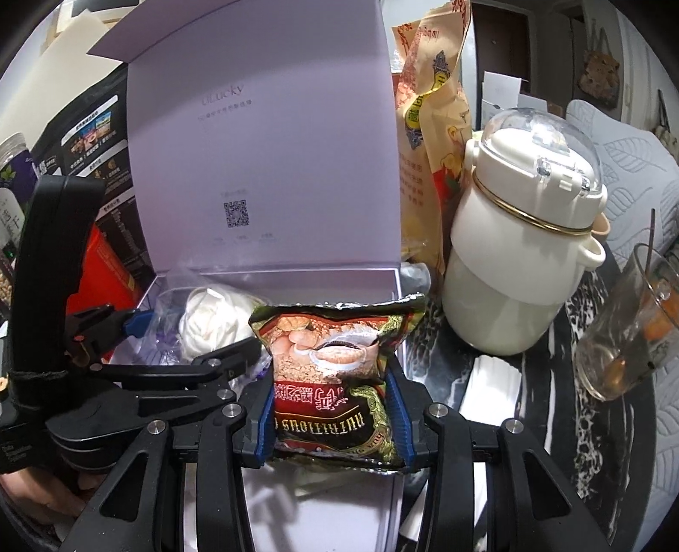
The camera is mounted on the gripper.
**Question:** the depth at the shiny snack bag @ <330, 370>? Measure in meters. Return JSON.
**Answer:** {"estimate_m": 0.087}

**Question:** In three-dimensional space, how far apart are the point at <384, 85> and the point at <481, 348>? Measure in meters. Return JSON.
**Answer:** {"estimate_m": 0.187}

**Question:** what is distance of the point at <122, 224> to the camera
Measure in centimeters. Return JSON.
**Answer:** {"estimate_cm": 19.7}

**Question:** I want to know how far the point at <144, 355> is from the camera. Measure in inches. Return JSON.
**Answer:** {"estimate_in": 7.1}

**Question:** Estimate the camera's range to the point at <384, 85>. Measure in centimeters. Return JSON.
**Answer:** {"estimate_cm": 12.5}

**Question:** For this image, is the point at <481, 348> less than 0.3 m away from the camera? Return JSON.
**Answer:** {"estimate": true}

